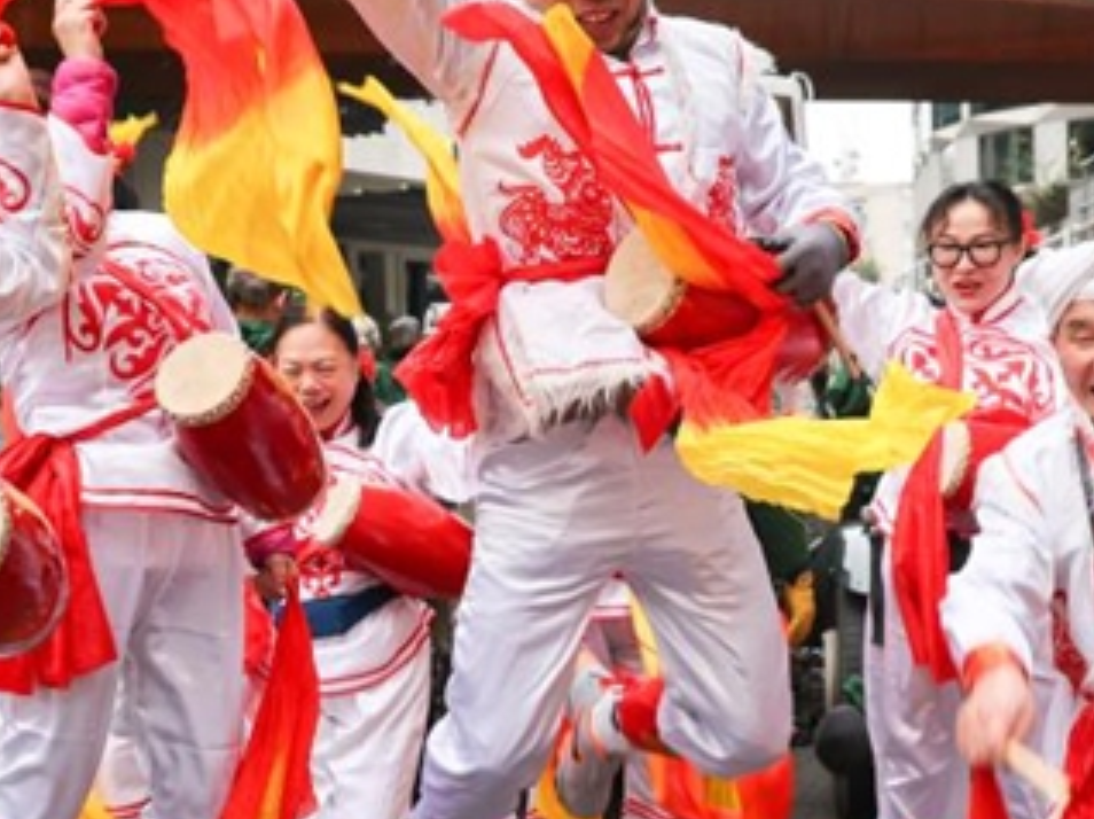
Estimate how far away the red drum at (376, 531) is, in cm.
452.7
